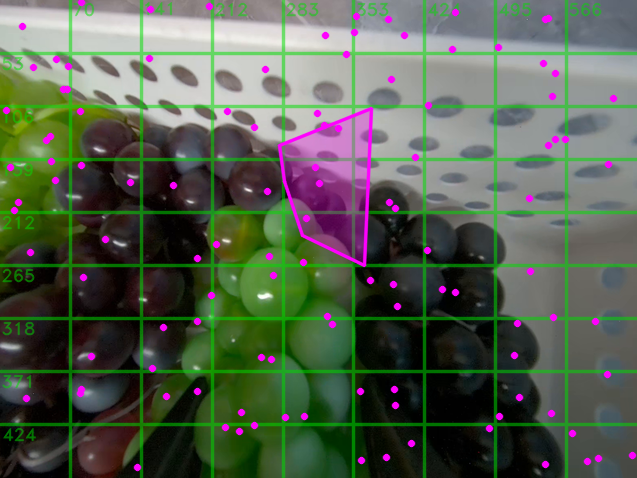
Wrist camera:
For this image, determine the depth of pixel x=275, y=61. 7.2 centimetres.
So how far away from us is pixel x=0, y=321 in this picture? 6.1 centimetres.
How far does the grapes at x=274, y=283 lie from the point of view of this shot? 7.8 centimetres.
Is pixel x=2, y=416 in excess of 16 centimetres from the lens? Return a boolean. False
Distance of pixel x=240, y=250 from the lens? 9.2 centimetres.
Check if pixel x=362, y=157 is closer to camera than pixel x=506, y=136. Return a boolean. False
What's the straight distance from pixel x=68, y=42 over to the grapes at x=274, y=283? 10.0 centimetres.
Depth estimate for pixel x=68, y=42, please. 7.9 centimetres.
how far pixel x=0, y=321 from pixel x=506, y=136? 14.3 centimetres.
